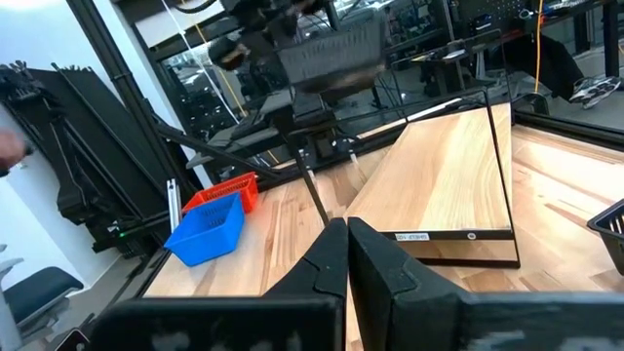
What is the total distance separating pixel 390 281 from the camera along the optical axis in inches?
2.53

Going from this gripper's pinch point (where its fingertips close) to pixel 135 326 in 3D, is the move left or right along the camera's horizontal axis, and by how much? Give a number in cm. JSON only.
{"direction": "left", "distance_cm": 3.1}

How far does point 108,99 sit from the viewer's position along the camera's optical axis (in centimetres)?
285.4

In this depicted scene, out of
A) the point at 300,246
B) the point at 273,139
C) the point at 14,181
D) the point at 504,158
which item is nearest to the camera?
the point at 504,158

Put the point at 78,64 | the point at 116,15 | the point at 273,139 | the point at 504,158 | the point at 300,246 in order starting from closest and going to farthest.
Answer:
the point at 504,158 → the point at 300,246 → the point at 273,139 → the point at 78,64 → the point at 116,15

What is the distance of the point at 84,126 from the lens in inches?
99.49

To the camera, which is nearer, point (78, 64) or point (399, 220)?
point (399, 220)

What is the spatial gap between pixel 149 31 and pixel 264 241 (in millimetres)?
3857

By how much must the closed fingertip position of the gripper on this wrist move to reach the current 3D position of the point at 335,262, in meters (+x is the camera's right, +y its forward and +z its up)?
(-0.007, -0.037, -0.001)

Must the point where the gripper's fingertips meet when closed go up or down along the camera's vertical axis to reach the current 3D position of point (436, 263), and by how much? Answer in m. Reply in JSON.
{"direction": "down", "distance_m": 0.078}

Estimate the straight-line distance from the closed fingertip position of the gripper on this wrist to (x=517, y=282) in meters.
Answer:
0.262

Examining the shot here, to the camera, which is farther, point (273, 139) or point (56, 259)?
point (56, 259)

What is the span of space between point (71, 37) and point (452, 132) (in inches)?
139.68

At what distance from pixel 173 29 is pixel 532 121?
3.850 meters

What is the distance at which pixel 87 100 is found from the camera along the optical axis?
103.08 inches

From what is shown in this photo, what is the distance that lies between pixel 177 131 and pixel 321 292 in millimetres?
775

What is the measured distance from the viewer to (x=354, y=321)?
31.5 centimetres

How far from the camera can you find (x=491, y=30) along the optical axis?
2.230 meters

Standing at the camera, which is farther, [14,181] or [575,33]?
[575,33]

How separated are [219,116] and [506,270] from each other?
3572mm

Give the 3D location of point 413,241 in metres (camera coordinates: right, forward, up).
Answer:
(0.103, 0.343, -0.071)

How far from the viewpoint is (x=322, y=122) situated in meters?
0.732

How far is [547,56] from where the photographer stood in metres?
2.622

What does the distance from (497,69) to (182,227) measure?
3409 millimetres

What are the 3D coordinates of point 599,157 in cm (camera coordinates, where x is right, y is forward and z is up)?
(36.9, 41.4, 2.4)

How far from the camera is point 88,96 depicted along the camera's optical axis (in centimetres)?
266.1

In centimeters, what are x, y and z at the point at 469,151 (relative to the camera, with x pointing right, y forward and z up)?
(22.3, 46.9, 3.6)
